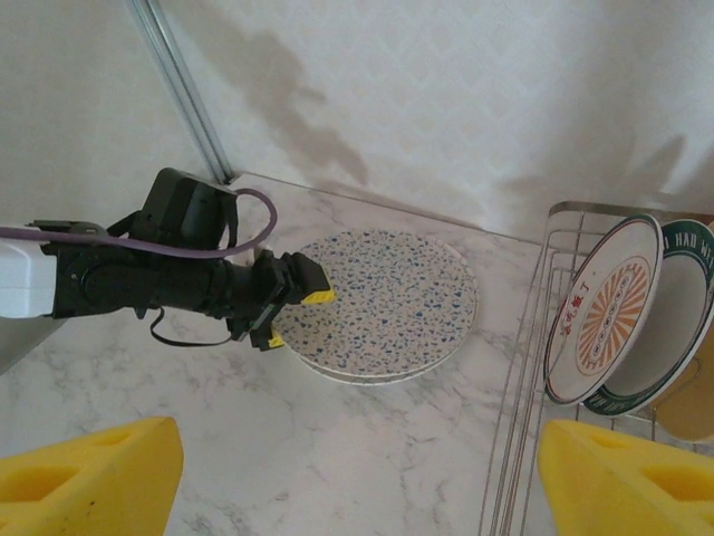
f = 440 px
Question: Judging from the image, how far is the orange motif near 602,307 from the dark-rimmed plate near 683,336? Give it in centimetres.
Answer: 9.6 cm

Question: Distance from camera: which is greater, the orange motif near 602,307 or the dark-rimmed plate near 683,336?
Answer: the orange motif

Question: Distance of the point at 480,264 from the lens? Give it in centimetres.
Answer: 58.5 cm

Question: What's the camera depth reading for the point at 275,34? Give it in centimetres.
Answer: 59.2 cm

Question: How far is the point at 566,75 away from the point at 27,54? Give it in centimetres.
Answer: 68.3 cm

